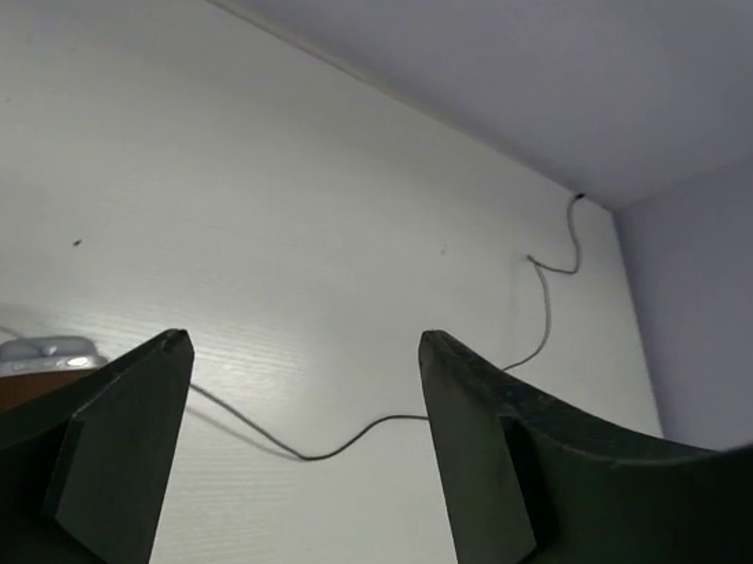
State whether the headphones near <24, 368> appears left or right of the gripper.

Left!

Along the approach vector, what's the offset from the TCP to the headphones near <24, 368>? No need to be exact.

0.06 m in the pointing direction.

